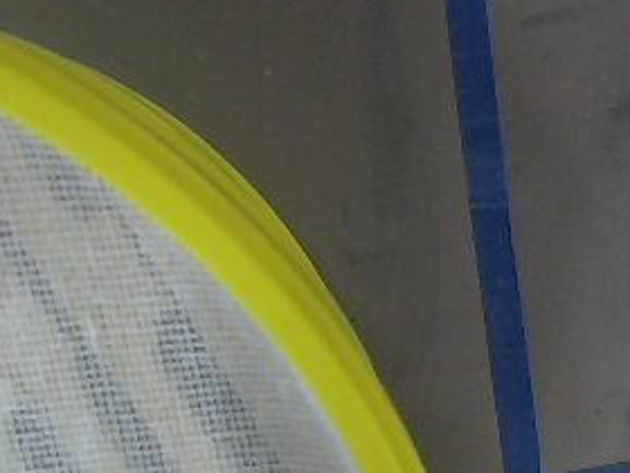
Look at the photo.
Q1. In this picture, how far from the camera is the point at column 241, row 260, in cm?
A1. It's about 12.8 centimeters away.

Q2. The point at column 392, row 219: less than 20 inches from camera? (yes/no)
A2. yes

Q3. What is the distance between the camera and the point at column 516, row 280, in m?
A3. About 0.264 meters from the camera.

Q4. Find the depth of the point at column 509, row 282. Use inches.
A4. That's 10.4 inches.

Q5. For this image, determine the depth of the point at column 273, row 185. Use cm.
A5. It's about 25.8 centimeters away.

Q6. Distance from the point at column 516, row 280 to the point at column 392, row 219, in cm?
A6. Best guess: 3.5 centimeters.

